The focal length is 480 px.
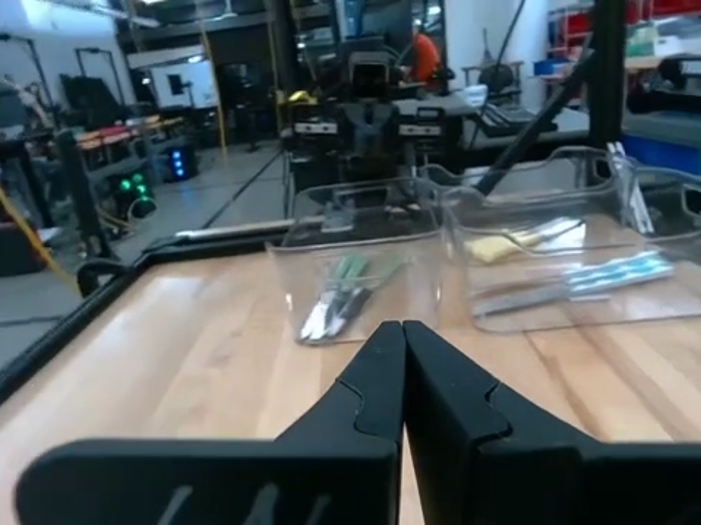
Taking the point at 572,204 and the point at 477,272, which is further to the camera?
the point at 572,204

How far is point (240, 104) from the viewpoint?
15.481 ft

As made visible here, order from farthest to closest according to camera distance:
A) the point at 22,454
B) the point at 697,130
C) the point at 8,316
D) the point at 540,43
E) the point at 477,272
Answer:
1. the point at 540,43
2. the point at 8,316
3. the point at 697,130
4. the point at 477,272
5. the point at 22,454

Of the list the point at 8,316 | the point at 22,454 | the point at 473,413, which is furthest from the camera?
the point at 8,316

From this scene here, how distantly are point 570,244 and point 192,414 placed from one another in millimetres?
495

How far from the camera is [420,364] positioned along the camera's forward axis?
0.09 metres

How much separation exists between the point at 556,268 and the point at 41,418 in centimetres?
54.5

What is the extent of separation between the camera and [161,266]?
758mm

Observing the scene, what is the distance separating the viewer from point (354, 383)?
7.4 cm

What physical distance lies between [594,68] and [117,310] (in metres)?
0.74

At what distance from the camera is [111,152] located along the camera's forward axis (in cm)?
472.7

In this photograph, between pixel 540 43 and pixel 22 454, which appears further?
pixel 540 43

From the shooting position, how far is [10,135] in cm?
383.1

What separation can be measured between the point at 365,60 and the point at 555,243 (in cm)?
33.8

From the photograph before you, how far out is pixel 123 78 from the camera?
4.90 metres

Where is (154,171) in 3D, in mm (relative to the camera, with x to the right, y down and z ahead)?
(-2142, -991, 5221)

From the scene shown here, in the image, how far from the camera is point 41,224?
422.4 centimetres

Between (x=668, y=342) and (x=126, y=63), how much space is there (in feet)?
18.08

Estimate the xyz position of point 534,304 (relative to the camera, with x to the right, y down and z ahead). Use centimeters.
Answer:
(19.1, 4.4, 48.6)

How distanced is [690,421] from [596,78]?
53.6 centimetres

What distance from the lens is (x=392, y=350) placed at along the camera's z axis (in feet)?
0.29

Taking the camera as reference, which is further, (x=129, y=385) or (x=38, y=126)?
(x=38, y=126)

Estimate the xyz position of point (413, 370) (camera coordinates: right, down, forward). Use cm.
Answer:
(1.2, 2.0, 8.7)
